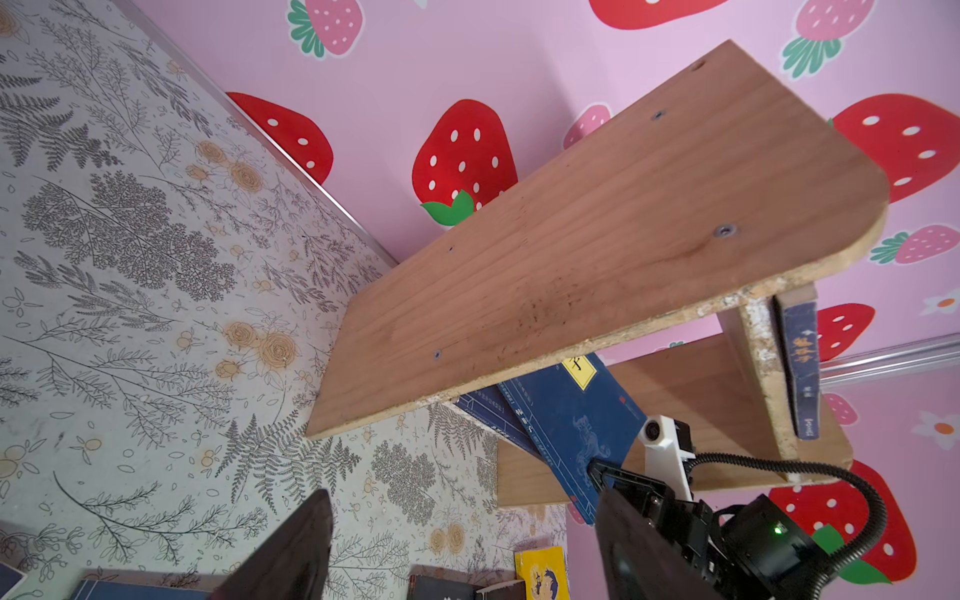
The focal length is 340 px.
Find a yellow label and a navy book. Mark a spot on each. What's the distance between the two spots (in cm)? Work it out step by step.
Yellow label: pixel (588, 371), depth ≈ 35.4 cm
Navy book: pixel (581, 419), depth ≈ 34.1 cm
Gap in the image plane ≈ 4.5 cm
Depth gap = 35.4 - 34.1 = 1.3 cm
Straight-line distance = √(gap in the image plane² + depth gap²) = √(4.5² + 1.3²) = 4.7 cm
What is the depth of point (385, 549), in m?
0.415
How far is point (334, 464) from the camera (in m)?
0.402
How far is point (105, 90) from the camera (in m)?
0.352
